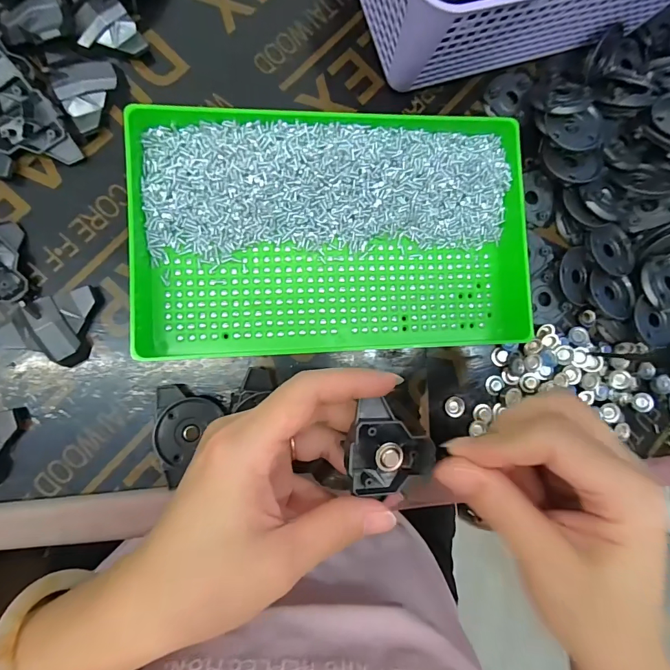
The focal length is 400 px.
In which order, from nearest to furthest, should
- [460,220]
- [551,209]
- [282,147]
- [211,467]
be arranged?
1. [211,467]
2. [282,147]
3. [460,220]
4. [551,209]

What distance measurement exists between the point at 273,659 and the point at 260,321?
18.8cm

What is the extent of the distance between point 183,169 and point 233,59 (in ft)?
0.341

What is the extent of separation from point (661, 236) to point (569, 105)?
11.7 cm

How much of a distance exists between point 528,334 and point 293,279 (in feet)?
0.513

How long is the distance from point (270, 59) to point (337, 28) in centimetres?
5.5

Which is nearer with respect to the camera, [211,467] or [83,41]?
[211,467]

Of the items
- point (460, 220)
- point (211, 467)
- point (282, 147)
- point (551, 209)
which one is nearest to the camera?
point (211, 467)

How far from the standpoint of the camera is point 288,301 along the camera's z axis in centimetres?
26.2

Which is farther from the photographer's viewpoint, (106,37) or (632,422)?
(632,422)

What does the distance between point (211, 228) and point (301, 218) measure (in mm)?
57

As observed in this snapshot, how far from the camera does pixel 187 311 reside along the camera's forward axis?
0.254 meters

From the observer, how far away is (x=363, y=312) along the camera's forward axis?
269 mm

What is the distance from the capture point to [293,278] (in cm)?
26.3

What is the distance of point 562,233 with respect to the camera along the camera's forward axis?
301mm

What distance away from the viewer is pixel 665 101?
0.939 ft

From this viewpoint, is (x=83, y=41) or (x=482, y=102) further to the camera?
(x=482, y=102)

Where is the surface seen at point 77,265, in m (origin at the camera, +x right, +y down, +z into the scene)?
(-0.168, -0.045, 0.259)

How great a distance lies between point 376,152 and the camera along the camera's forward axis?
24.4 centimetres

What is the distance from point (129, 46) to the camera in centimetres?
26.3

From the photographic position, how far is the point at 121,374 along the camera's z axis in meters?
0.257

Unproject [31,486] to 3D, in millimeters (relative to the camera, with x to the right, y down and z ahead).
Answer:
(-190, 94, 248)

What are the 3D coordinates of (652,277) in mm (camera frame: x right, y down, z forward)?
(232, -42, 291)
